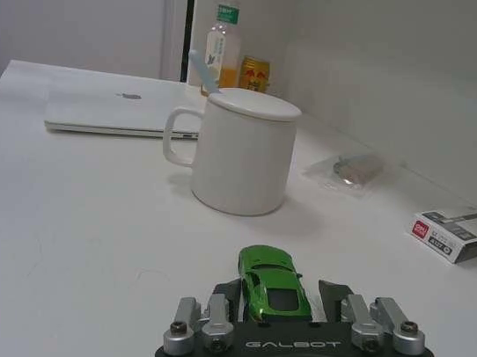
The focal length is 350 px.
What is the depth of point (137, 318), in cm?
18.9
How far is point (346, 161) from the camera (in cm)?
47.7
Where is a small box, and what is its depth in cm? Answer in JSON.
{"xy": [467, 233], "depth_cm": 32.7}
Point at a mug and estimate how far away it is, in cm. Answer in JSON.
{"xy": [246, 154], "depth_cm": 28.6}
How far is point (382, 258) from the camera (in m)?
0.302
